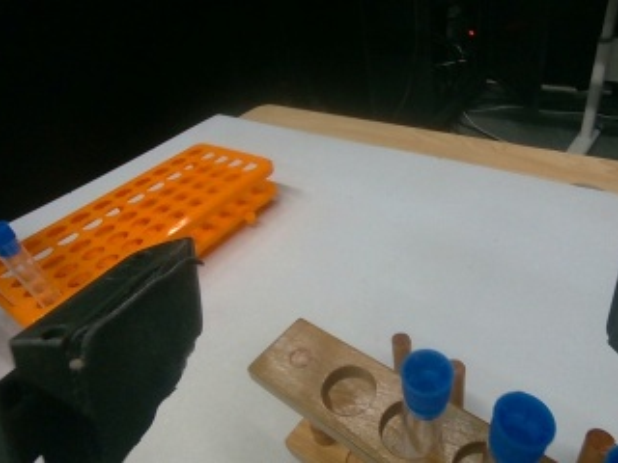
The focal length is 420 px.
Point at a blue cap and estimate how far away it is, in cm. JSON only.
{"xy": [427, 371], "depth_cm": 13.5}
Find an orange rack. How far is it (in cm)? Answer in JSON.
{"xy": [199, 195], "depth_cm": 38.7}
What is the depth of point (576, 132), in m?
1.761
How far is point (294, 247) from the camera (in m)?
0.386
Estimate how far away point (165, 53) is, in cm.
120.7
